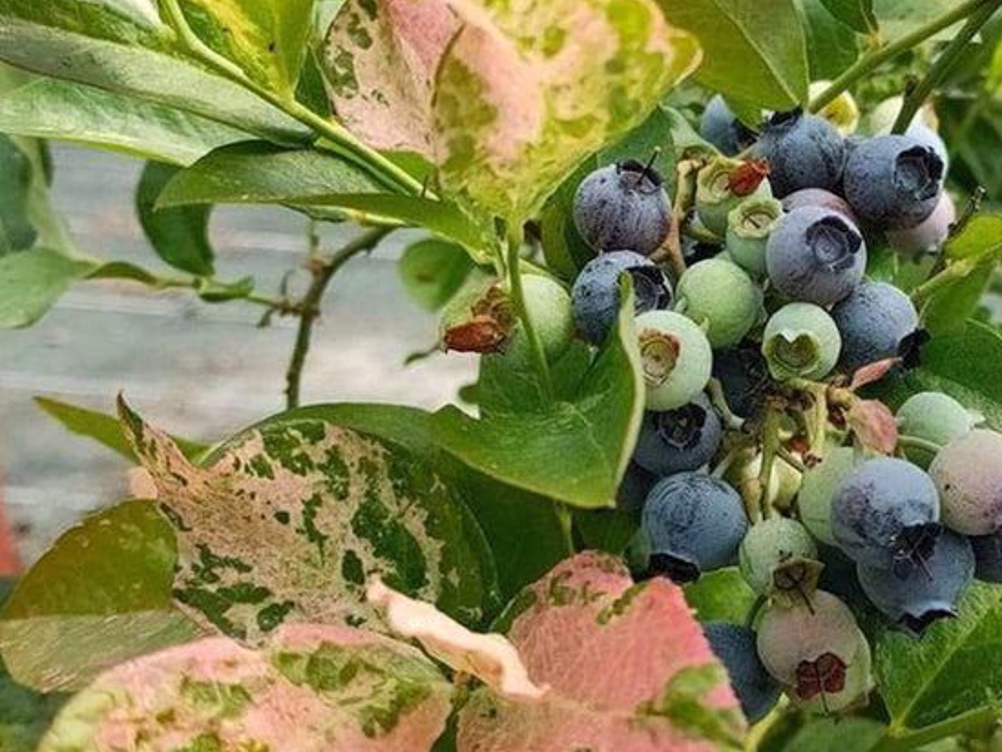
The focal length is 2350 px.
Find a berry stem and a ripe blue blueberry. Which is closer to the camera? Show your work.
Berry stem: pixel (933, 24), depth ≈ 33.7 cm
Ripe blue blueberry: pixel (920, 583), depth ≈ 29.7 cm
Comparison: 29.7 < 33.7
Answer: ripe blue blueberry
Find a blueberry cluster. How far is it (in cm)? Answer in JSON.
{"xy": [793, 396], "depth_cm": 31.0}
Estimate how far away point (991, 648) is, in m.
0.34
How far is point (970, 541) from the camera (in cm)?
30.5
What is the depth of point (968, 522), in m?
0.30
